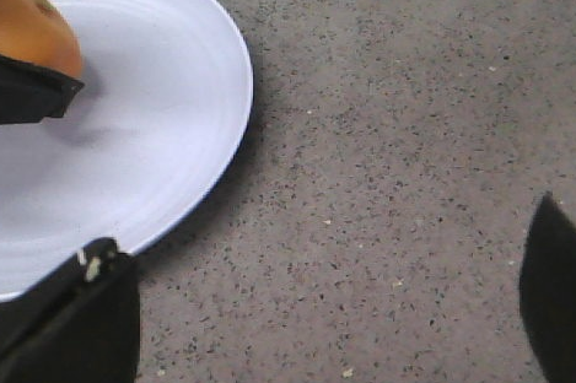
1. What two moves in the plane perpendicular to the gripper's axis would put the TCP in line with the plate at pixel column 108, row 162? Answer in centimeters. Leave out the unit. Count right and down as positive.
(-11.2, 6.6)
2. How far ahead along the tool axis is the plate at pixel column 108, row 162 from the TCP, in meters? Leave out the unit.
0.190
